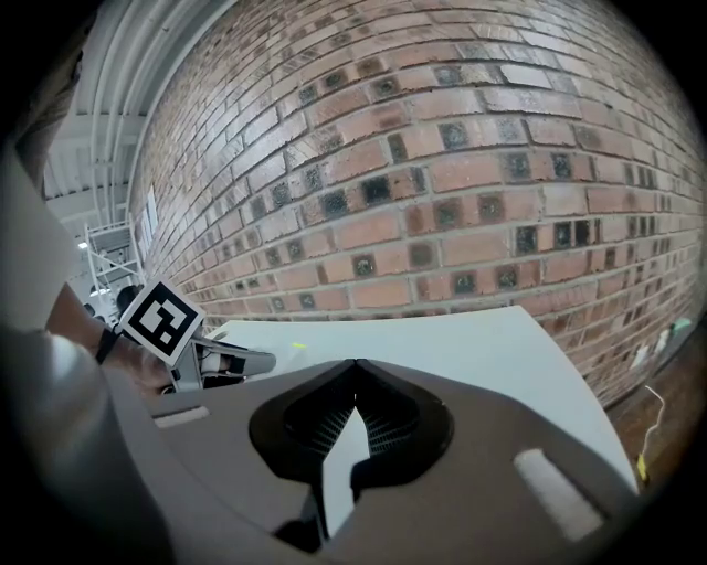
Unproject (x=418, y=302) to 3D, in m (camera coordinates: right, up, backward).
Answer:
(0.113, -0.044, -0.291)

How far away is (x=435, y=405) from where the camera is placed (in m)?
0.05

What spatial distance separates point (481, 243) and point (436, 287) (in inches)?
4.05

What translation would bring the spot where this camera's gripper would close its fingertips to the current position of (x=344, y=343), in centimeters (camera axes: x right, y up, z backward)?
(-1.3, -5.7, -16.5)

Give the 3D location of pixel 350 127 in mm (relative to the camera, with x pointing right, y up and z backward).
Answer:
(-9, 256, -225)

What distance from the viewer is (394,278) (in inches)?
11.42

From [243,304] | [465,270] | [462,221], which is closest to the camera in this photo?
[462,221]

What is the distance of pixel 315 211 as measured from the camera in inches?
11.61

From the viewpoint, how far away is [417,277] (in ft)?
0.91

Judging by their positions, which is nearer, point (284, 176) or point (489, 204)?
point (489, 204)

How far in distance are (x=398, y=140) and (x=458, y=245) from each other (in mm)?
192

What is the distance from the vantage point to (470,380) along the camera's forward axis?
0.14 meters

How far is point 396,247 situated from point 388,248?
13 millimetres

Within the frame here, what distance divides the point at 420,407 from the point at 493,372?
166mm

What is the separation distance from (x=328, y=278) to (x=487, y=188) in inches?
12.60

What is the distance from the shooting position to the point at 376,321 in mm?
313

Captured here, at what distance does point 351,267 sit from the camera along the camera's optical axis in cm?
30.9

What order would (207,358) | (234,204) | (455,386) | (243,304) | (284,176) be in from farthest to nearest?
1. (243,304)
2. (234,204)
3. (284,176)
4. (207,358)
5. (455,386)

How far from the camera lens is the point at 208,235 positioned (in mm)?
427

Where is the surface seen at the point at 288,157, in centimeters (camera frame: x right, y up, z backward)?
(-13.2, 23.9, -27.3)

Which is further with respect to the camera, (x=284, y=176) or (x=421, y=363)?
(x=284, y=176)

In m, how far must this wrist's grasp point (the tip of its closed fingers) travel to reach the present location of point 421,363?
0.13

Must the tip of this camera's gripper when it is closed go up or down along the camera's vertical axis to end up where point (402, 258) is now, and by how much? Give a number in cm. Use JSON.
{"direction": "up", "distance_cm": 8.7}

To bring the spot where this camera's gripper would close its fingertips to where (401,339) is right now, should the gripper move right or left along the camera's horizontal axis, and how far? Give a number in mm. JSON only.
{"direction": "right", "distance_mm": 78}

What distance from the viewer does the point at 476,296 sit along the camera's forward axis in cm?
25.2

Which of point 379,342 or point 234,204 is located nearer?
point 379,342

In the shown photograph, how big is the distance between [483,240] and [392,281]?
0.546ft
